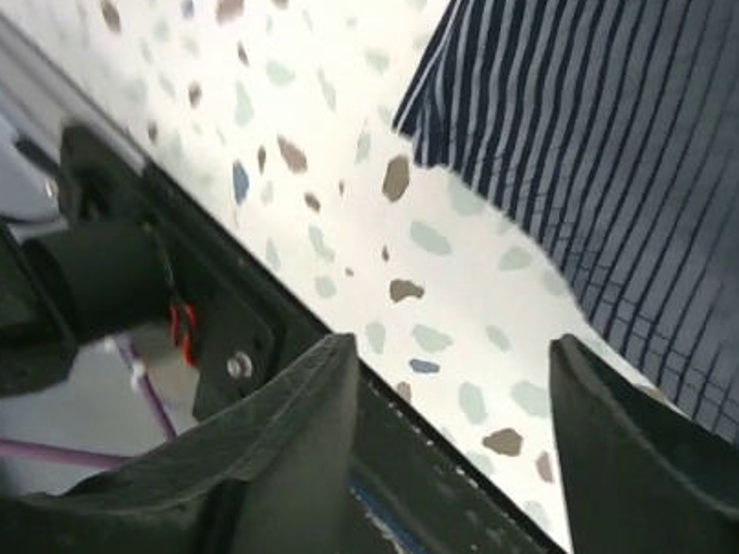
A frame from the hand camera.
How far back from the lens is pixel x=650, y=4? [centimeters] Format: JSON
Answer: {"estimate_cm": 19.7}
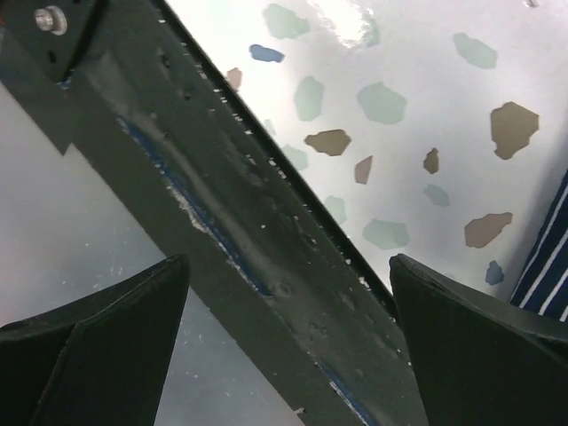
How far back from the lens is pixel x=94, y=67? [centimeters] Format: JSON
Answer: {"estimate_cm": 18.8}
